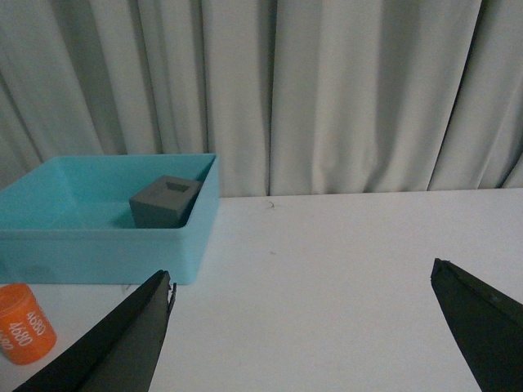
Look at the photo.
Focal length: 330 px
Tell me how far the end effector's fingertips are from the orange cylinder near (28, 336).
385 mm.
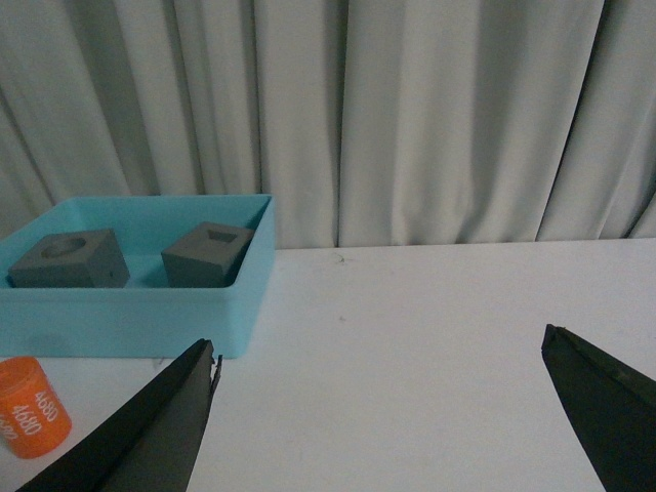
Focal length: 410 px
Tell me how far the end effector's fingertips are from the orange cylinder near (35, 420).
383 mm.
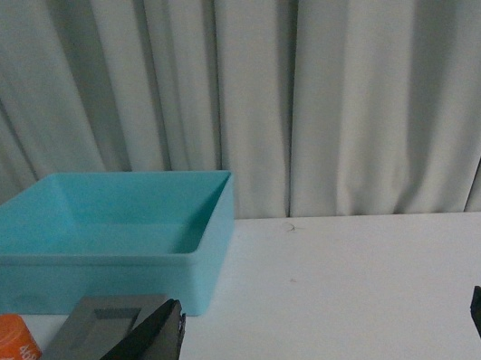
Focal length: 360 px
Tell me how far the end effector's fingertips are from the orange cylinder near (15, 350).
369 mm.
